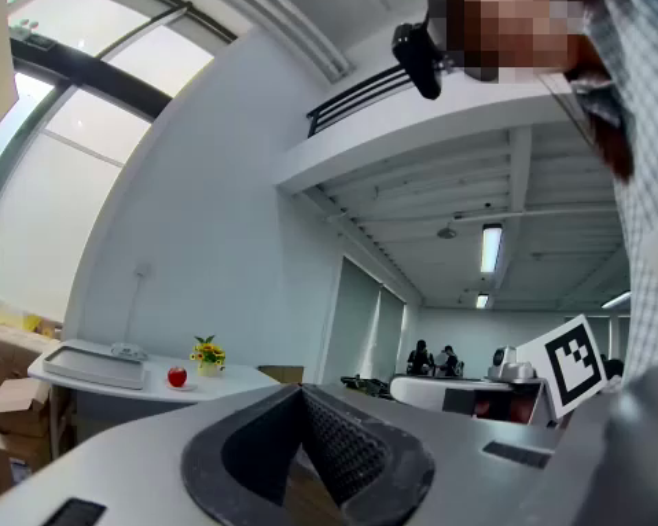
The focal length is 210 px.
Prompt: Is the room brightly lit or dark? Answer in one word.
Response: Bright

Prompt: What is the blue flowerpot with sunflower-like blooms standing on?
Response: A white table, but the pot is yellow.

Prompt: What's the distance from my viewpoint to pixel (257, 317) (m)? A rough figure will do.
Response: 1.6 metres or so.

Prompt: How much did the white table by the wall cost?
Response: Can't tell from the photo.

